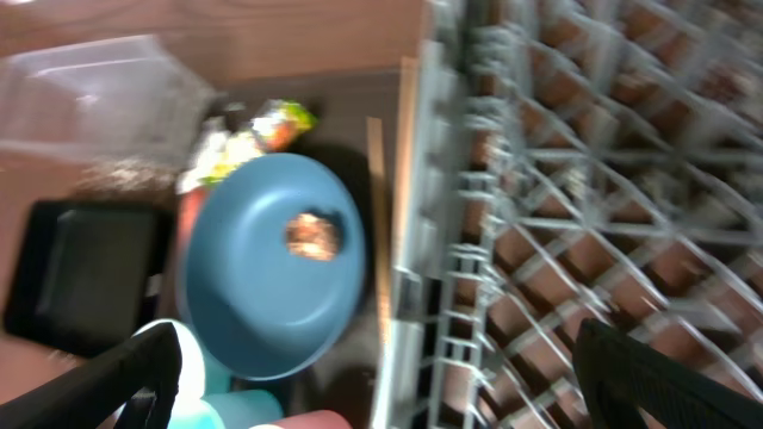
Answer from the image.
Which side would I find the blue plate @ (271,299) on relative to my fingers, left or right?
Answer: left
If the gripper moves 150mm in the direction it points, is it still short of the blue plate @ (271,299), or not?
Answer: yes
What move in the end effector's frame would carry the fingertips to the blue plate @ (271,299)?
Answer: 109mm to the left, 171mm down, 246mm forward
